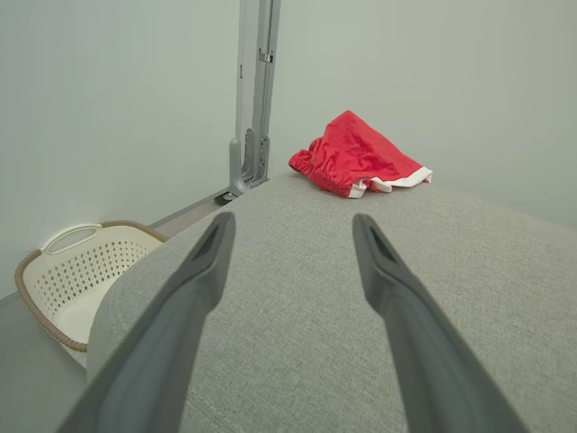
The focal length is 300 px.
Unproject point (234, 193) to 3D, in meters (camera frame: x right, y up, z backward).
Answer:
(-0.187, 0.082, -0.999)

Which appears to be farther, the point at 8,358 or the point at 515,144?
the point at 515,144

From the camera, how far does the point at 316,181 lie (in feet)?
1.452

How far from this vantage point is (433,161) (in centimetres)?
78.0

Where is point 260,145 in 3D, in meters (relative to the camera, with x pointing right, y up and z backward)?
(-0.102, 0.263, -1.059)

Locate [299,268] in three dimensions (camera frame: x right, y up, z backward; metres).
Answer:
(0.011, -0.052, -0.298)

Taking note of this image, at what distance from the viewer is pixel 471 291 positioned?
287 millimetres

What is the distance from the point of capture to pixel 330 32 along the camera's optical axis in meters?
0.778

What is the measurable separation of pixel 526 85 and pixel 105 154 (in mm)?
911

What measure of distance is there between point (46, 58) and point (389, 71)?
2.400 feet

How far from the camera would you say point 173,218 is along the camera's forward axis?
848 millimetres

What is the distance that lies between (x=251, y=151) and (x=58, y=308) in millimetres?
727

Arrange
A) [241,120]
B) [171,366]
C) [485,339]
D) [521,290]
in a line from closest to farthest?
[171,366], [485,339], [521,290], [241,120]

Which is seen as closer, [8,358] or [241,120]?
[8,358]

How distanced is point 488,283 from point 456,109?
56.2 centimetres

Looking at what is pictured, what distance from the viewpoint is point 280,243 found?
1.078ft

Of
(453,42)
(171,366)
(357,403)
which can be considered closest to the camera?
(171,366)

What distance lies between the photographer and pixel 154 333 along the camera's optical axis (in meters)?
0.062

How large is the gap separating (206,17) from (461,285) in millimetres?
758

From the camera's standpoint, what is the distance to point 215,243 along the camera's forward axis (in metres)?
0.087

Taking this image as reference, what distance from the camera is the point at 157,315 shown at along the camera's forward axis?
0.066 meters

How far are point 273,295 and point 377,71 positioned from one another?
714 millimetres

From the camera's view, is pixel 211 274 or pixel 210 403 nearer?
pixel 211 274
